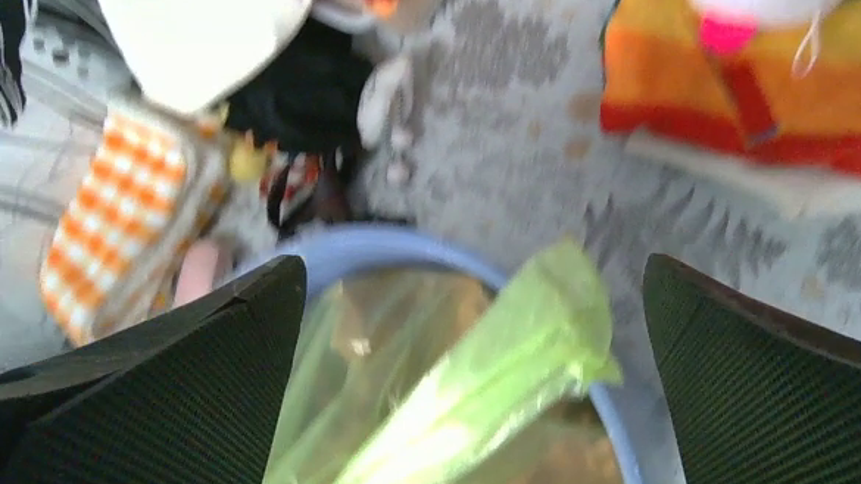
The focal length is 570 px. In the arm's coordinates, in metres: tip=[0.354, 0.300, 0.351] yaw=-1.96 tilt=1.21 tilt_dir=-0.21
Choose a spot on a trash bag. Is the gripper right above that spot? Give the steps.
Trash bag: at (439, 420)
Where the gripper would land: (535, 285)
Offset right in the picture: about -0.029 m
Offset up in the picture: about -0.042 m
Picture right, in the arm's axes = (cos(yaw), sin(yaw)) = (cos(-1.96), sin(-1.96)) = (-0.379, -0.925)
Picture up, in the arm's axes = (-sin(yaw), cos(yaw)) = (0.925, -0.379)
Move = offset right * picture right + offset up * picture up = -0.029 * (-0.379, -0.925) + (-0.042) * (0.925, -0.379) = (-0.028, 0.043) m
Goal = tip + move = (0.354, 0.300) + (-0.028, 0.043) = (0.326, 0.343) m
Length of the move = sqrt((-0.028)^2 + 0.043^2) = 0.051 m
Lined up (within 0.02 m)? 0.051 >= 0.02, so no
